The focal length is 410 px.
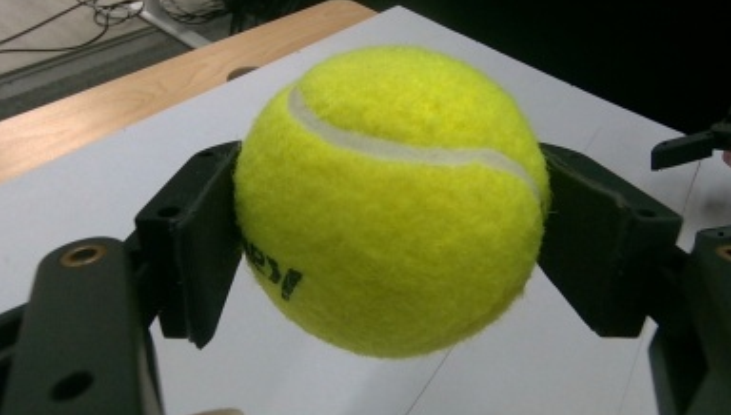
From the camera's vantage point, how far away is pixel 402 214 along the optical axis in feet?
0.237

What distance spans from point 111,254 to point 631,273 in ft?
0.316

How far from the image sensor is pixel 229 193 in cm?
9.6

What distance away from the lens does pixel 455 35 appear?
53.3cm

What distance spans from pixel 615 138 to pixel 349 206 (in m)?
0.441

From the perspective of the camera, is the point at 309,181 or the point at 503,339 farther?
the point at 503,339

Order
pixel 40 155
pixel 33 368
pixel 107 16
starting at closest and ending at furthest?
pixel 33 368, pixel 40 155, pixel 107 16

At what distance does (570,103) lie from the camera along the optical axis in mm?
455

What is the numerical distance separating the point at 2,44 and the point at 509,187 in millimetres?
2181

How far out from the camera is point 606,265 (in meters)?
0.083

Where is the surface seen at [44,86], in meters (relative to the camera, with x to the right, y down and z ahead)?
(-1.151, -0.433, 1.445)

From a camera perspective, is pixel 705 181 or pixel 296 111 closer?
pixel 296 111

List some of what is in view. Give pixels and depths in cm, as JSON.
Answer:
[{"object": "tennis ball", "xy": [391, 197], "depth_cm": 7.2}]

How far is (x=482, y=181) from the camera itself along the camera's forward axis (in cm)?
7.4

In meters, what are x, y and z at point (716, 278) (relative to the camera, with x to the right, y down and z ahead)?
(0.055, 0.011, 0.065)

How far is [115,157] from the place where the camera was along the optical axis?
311mm

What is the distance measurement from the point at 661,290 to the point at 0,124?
1.533 feet

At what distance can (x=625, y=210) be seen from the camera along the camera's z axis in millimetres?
78
